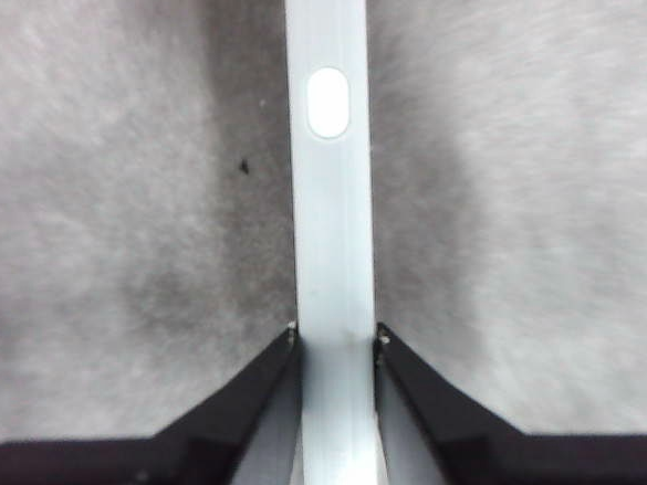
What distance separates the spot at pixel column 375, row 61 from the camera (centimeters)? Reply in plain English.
The spot at pixel column 375, row 61 appears at a camera distance of 14.7 cm.

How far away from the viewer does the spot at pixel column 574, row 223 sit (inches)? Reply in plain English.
From the viewpoint of this photo, the spot at pixel column 574, row 223 is 5.9 in away.

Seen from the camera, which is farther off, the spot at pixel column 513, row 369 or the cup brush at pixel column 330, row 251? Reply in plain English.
Given the spot at pixel column 513, row 369 and the cup brush at pixel column 330, row 251, the farther one from the lens is the spot at pixel column 513, row 369.

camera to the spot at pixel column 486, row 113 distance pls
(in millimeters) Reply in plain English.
The estimated depth of the spot at pixel column 486, row 113 from the camera is 147 mm.

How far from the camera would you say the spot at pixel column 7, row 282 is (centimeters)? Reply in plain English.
The depth of the spot at pixel column 7, row 282 is 14.7 cm.

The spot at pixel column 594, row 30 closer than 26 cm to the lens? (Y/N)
Y

